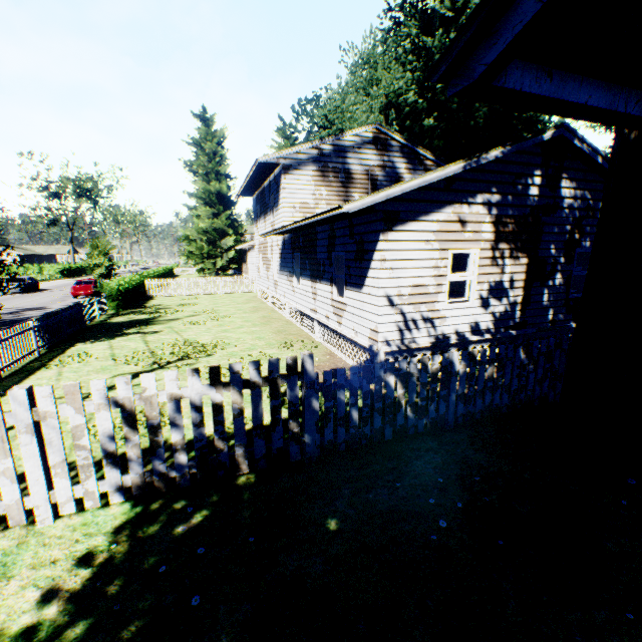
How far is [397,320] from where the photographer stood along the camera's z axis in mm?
8469

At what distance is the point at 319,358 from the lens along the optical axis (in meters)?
11.1

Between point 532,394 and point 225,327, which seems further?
point 225,327

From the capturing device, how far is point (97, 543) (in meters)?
4.05

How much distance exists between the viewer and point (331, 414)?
5543mm

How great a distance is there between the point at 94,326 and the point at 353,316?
14658 millimetres

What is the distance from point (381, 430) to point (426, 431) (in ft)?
3.62

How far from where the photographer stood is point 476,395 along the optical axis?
6.66 meters

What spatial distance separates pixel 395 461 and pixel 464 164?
6.80 metres

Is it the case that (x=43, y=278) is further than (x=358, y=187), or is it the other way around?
(x=43, y=278)

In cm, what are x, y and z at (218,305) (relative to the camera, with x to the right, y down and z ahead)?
(-748, -113, 2334)

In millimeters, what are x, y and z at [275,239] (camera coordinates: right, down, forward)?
(-2697, -4831, 18969)

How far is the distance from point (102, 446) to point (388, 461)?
172 inches

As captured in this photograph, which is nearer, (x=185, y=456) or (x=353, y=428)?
(x=185, y=456)

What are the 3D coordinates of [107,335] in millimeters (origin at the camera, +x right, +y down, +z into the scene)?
(-9831, 671, 14805)

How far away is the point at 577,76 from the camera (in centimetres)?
178

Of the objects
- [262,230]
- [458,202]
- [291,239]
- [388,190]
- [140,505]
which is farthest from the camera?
[262,230]

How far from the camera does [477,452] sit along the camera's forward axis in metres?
5.77

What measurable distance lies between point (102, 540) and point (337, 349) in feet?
27.0

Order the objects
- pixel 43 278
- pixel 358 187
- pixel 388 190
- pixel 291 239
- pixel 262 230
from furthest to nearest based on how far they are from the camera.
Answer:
1. pixel 43 278
2. pixel 262 230
3. pixel 358 187
4. pixel 291 239
5. pixel 388 190

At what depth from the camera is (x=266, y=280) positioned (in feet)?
74.9

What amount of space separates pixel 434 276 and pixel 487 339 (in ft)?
9.67

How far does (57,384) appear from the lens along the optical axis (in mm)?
9141
